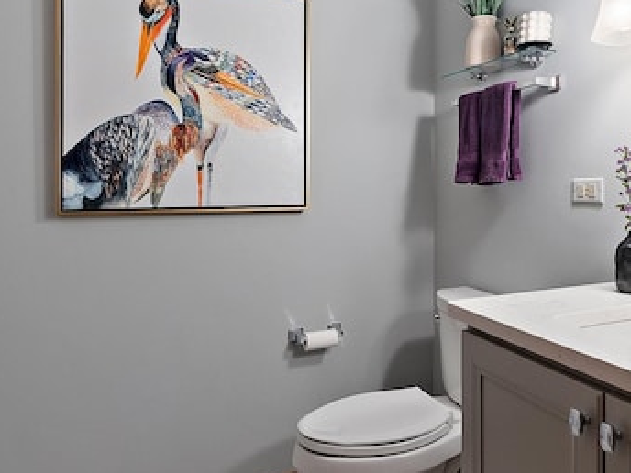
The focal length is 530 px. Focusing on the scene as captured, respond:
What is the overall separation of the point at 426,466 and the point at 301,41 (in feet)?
4.98

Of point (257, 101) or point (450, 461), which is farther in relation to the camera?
point (257, 101)

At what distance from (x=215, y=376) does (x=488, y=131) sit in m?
1.31

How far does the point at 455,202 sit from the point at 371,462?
1.09m

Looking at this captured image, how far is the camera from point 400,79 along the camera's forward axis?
2.18 metres

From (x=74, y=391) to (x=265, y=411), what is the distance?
0.64 m

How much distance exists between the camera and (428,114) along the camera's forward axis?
224 cm

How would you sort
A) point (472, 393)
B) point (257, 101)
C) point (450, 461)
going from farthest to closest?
point (257, 101) > point (450, 461) > point (472, 393)

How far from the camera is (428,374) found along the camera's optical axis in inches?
92.3

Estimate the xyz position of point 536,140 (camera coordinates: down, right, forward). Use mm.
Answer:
(-320, 738, 1664)

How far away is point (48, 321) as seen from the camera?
1.89 metres

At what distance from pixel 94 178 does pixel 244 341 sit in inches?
30.2

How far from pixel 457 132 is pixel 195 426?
1.46 m

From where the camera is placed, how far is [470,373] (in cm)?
115

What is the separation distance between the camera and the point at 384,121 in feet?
7.15

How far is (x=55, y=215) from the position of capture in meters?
1.86

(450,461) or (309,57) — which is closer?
(450,461)

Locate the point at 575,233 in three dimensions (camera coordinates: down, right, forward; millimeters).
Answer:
(-7, 796, 1531)

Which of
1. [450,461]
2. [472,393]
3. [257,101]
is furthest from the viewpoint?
[257,101]

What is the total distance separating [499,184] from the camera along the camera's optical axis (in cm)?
185

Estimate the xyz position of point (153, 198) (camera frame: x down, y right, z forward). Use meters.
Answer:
(-0.13, -0.53, 1.91)

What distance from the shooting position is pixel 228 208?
1988 millimetres

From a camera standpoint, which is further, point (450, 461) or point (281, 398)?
point (281, 398)
